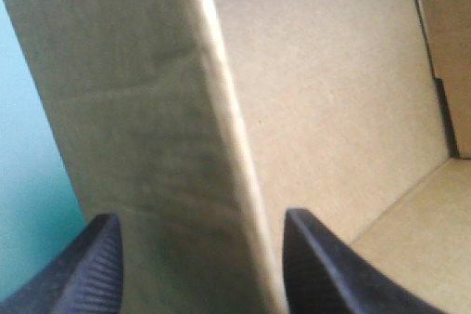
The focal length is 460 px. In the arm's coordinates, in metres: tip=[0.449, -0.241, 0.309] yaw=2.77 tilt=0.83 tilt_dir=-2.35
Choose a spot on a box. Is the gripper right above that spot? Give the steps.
Box: pixel (261, 29)
Going straight down, the gripper lands at: (203, 243)
Gap right in the image ~ 0.055 m
Gap up in the image ~ 0.109 m
Image right, in the arm's axes = (cos(yaw), sin(yaw)) = (cos(2.77), sin(2.77)) = (-0.932, 0.363)
Image up, in the arm's axes = (-sin(yaw), cos(yaw)) = (-0.363, -0.932)
Move = gap right * image right + gap up * image up = 0.055 * (-0.932, 0.363) + 0.109 * (-0.363, -0.932) = (-0.091, -0.082) m
Goal = tip + move = (0.449, -0.241) + (-0.091, -0.082) = (0.358, -0.323) m
Length of the move = sqrt((-0.091)**2 + (-0.082)**2) = 0.122 m
Lined up (within 0.02 m)? 0.122 >= 0.02, so no
